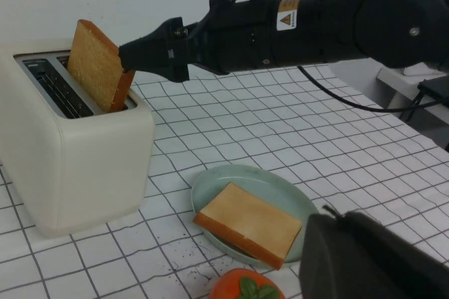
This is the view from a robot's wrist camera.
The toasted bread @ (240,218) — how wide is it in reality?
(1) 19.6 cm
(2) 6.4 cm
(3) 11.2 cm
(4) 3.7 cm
3
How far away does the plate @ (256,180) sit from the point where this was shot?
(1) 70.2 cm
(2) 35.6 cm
1
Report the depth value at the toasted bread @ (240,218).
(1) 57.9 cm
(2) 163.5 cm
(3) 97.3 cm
1
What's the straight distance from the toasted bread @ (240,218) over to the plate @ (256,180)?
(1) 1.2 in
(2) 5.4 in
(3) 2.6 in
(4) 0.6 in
2
